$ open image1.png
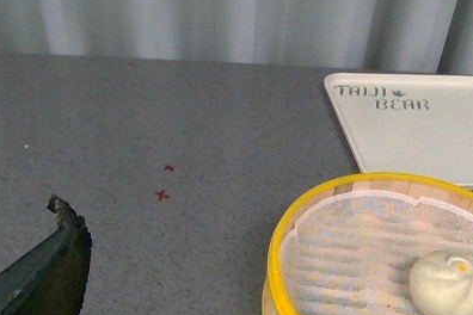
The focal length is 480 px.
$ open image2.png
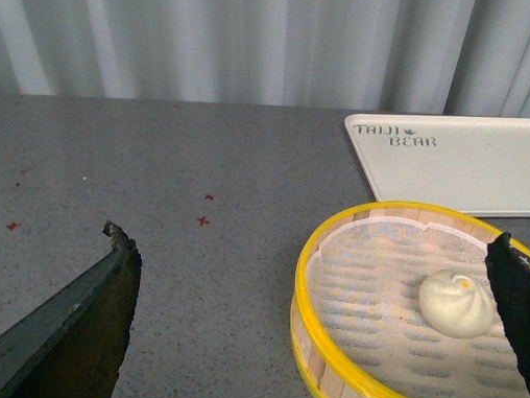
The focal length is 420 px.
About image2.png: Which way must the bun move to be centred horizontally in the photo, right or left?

Left.

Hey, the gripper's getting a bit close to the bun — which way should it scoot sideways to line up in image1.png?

Right.

